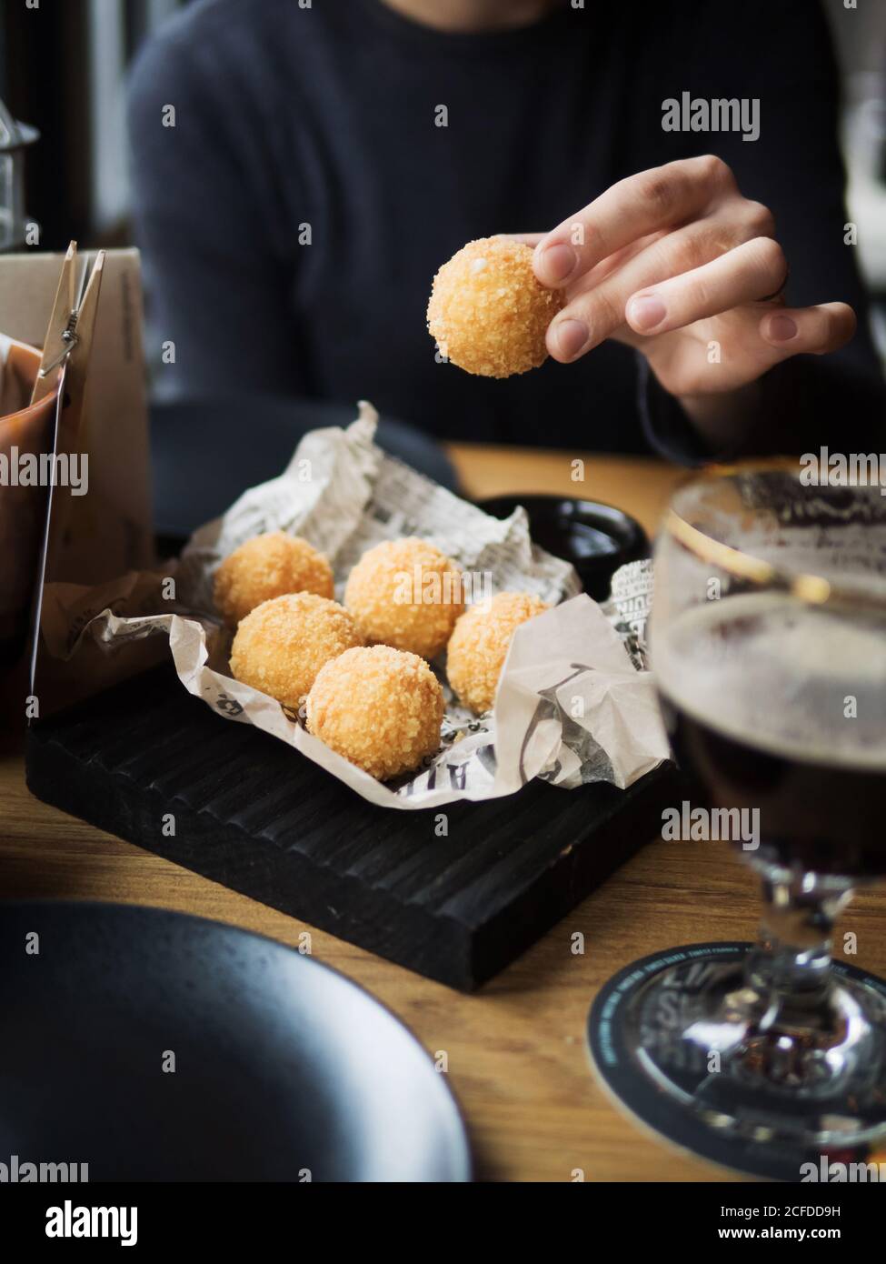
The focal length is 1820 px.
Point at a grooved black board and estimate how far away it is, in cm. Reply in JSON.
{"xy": [340, 833], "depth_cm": 49.1}
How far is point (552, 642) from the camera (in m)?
0.52
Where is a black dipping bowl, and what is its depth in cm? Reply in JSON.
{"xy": [579, 535], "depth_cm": 63.6}
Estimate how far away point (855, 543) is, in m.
0.45
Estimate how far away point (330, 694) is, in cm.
52.4
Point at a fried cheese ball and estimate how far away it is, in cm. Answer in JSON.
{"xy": [492, 308], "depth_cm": 54.4}
